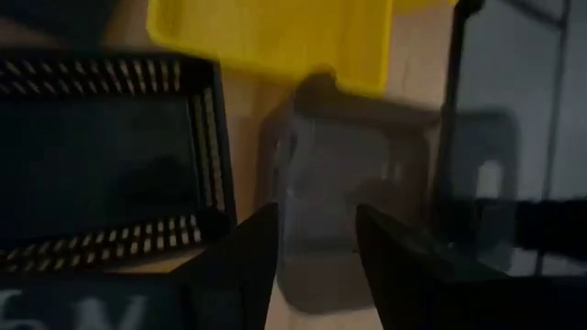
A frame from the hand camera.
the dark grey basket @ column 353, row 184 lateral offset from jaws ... Right: 41 millimetres.
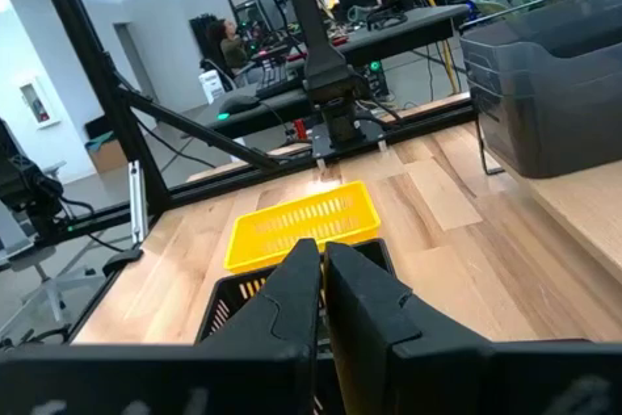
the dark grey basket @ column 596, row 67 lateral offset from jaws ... Right: 244 millimetres.
